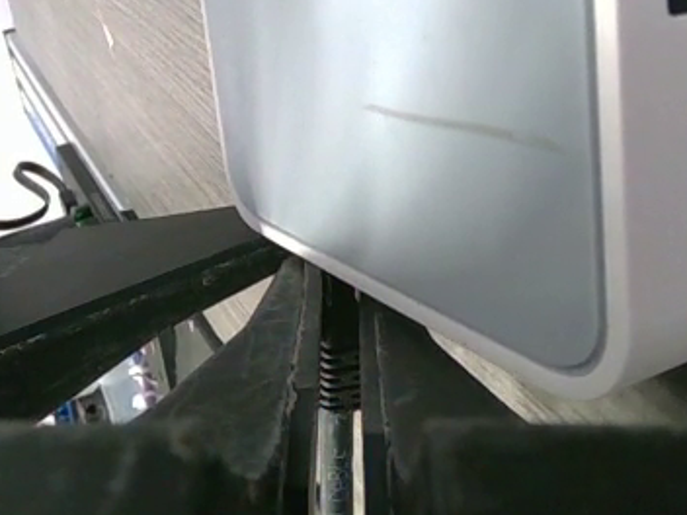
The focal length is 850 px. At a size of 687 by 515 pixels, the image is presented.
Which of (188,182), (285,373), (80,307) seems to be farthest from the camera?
(188,182)

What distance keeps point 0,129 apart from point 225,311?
50.3cm

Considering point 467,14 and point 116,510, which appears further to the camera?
point 467,14

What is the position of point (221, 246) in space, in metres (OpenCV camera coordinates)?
(-0.021, -0.002, 0.147)

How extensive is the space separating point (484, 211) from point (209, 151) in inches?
7.58

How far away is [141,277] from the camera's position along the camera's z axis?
141 mm

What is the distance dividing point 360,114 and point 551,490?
2.99 inches

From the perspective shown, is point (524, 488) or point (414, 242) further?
point (414, 242)

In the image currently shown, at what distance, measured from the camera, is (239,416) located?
0.271 ft

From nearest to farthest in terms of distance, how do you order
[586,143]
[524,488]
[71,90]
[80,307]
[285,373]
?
[524,488] < [586,143] < [285,373] < [80,307] < [71,90]

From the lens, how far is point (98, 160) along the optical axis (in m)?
0.481

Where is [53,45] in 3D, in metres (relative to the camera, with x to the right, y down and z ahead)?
(-0.171, -0.125, 0.492)

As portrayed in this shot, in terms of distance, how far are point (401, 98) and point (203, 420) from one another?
0.041 meters

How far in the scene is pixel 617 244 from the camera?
0.232ft

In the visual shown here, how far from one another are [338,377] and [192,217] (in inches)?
2.76

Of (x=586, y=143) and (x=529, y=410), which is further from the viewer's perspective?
(x=529, y=410)

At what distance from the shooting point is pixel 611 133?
6.8 cm

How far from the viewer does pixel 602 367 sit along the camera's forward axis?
0.250 ft

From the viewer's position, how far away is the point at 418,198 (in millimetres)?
97

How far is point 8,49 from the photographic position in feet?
2.309

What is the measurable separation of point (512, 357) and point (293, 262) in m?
0.060

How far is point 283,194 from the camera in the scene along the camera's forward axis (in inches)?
5.23

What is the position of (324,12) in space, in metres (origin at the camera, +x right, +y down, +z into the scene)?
(-0.002, -0.031, 0.106)
